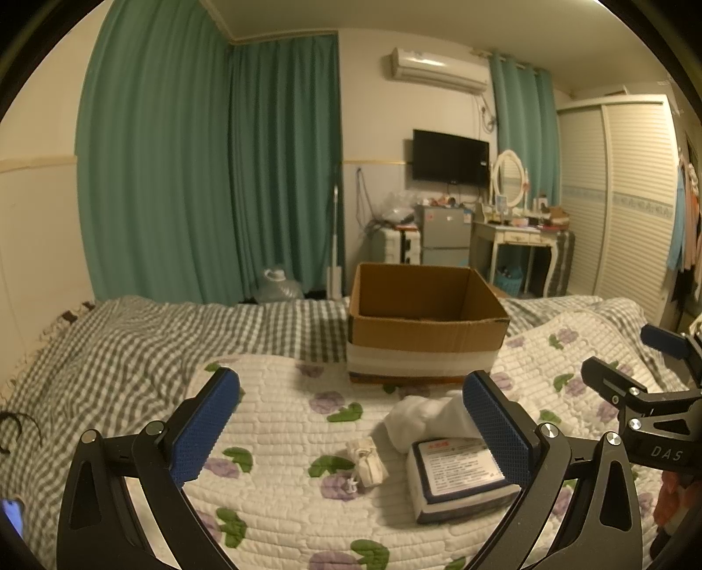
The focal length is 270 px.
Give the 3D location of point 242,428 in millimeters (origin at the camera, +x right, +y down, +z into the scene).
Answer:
(-130, 164, 287)

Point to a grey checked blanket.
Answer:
(132,342)

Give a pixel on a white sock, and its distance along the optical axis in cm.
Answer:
(421, 417), 25.0 cm

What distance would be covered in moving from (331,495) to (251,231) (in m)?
2.12

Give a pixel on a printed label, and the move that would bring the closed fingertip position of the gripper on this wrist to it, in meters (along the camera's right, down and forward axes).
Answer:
(461, 476), offset (0.098, 0.122, 0.050)

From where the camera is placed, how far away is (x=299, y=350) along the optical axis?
0.42 meters

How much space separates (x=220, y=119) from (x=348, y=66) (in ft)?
3.64

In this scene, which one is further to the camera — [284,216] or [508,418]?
[284,216]

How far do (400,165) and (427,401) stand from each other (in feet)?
6.72

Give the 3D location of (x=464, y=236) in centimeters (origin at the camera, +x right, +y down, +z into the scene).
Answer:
(84.4, -43.1, 181.6)

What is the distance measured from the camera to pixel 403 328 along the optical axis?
30.9 centimetres

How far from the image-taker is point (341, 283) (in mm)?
2161

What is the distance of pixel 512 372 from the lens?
0.36 m

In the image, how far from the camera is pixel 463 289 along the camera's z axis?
18.54 inches

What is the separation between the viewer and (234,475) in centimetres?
23.0

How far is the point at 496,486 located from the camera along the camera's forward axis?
0.17 meters

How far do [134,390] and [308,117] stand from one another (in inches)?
86.08

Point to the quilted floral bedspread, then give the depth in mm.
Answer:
(281,443), 273 mm

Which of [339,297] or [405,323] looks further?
[339,297]

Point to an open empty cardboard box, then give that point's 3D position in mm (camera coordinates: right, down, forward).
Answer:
[428, 327], at (93, 38, 306)

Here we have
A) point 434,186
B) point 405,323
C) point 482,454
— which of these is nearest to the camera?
point 482,454

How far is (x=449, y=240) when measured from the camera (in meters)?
1.81

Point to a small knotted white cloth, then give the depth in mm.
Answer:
[367,461], 237 mm
